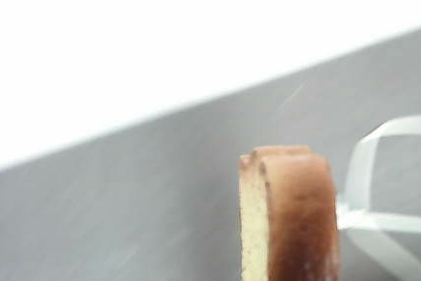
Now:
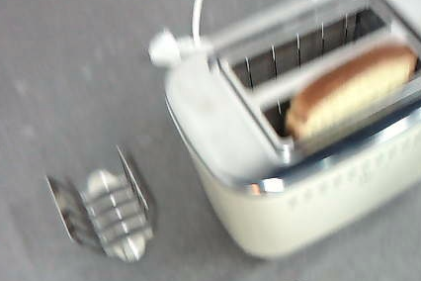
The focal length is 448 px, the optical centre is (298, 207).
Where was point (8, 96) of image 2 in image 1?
[166, 246]
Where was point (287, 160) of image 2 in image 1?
out of view
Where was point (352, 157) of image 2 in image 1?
out of view
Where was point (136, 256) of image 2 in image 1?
out of view
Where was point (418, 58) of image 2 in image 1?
out of view
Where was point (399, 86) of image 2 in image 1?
out of view
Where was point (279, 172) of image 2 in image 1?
out of view
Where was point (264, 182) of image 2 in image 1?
out of view
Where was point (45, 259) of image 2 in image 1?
out of view
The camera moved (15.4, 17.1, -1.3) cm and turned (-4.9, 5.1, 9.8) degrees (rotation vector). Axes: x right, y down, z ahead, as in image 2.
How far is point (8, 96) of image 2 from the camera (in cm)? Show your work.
Match in image 1: (166, 246)
Lens distortion: small
Corrected for the turn = (166, 246) rotated by (4.9, -5.1, -9.8) degrees = (128, 234)
Shift in y = 234 - 96 = 138 px
Pixels from centre = 234 - 207 = 27 px
Depth = (focal length × move down - pixels from centre × move ahead) / shift = (448 × 17.1 - 27 × (-1.3)) / 138 = (7660.8 - (-35.1)) / 138 = 7695.9 / 138 = 55.8 cm
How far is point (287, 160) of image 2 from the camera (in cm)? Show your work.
Match in image 1: out of view, so can't triangulate
Depth ≈ 31.8 cm
